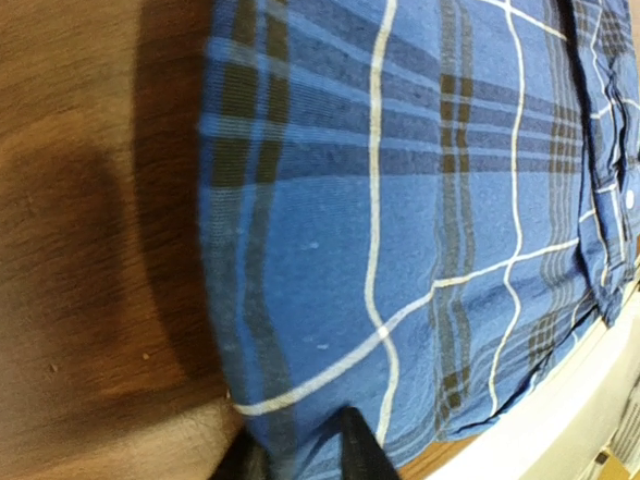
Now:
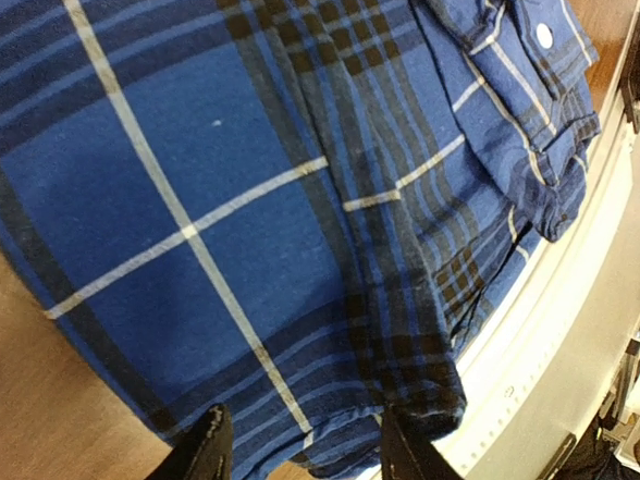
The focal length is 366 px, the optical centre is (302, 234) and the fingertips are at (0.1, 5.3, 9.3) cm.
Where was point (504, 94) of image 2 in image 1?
[605, 223]
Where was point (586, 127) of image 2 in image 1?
[628, 271]
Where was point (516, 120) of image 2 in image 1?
[605, 242]
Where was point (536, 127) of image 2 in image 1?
[615, 251]
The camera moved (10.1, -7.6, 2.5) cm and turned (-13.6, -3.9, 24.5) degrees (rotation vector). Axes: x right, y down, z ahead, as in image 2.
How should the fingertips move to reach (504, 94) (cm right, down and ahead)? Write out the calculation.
Match in image 1: (605, 223)
Lens distortion: too large to triangulate
Depth: about 13.6 cm
Right of the camera: about 8.9 cm
Down from the camera: about -6.1 cm
From the fingertips = (right, down, depth) - fingertips = (8.9, -6.1, 13.6) - (0.1, 5.3, 9.3) = (8.8, -11.4, 4.3) cm
Between the fingers? no
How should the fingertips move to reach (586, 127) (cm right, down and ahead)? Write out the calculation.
Match in image 1: (628, 271)
Lens distortion: too large to triangulate
Depth: about 16.9 cm
Right of the camera: about 17.2 cm
Down from the camera: about -6.4 cm
From the fingertips = (right, down, depth) - fingertips = (17.2, -6.4, 16.9) - (0.1, 5.3, 9.3) = (17.1, -11.7, 7.6) cm
Between the fingers? no
